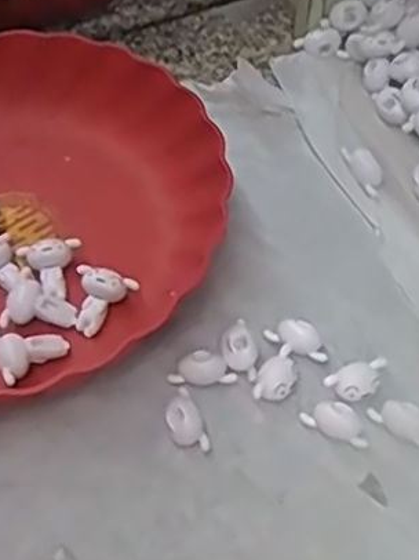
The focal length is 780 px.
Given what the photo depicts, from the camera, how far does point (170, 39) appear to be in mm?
566

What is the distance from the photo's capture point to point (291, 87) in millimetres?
502

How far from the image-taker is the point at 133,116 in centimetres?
49.5

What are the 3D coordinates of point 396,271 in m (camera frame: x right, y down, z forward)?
(0.105, -0.005, 0.442)

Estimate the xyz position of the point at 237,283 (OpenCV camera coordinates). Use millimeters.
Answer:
(16, 2, 432)

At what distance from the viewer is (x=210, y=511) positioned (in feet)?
1.197

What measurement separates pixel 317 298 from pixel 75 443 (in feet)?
0.498

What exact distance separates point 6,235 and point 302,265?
0.168 m

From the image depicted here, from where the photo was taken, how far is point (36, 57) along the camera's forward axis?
19.56 inches

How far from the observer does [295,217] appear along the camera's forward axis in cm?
46.3

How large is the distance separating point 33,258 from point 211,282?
98mm

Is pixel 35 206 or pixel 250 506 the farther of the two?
pixel 35 206

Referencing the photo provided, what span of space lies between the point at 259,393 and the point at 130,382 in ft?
0.217

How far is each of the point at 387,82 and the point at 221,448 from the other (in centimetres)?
25.3

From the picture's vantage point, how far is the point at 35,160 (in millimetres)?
501

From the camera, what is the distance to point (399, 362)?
1.342 ft

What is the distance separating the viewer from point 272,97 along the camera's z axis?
1.619 ft

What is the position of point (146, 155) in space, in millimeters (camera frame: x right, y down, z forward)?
(-39, -78, 495)
